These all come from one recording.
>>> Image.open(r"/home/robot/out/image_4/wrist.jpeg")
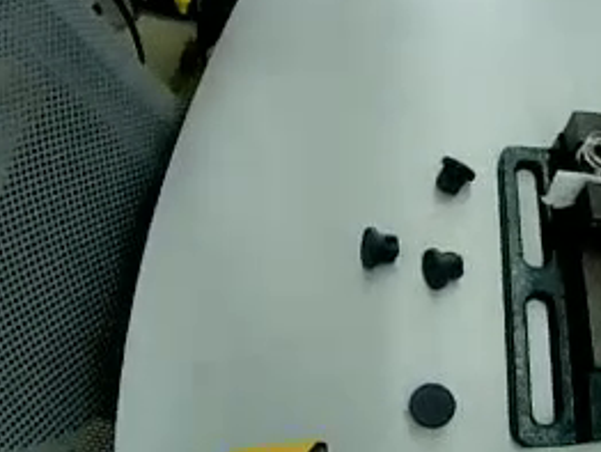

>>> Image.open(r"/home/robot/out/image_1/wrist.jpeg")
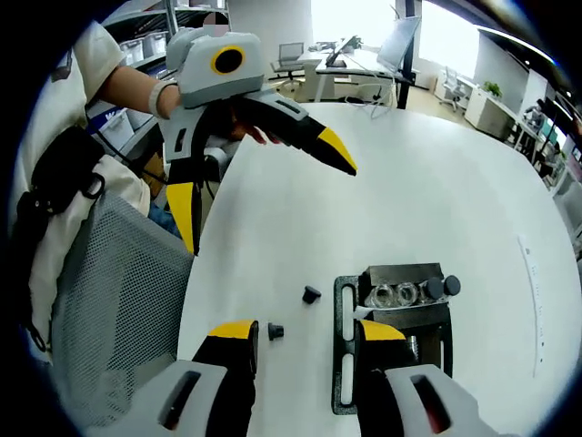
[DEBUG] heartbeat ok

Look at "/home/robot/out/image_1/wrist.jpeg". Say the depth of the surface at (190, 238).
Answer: Close to 106 mm.
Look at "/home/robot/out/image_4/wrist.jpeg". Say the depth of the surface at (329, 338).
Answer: About 215 mm.
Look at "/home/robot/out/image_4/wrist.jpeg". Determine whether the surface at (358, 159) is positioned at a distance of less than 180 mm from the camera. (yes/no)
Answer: No.
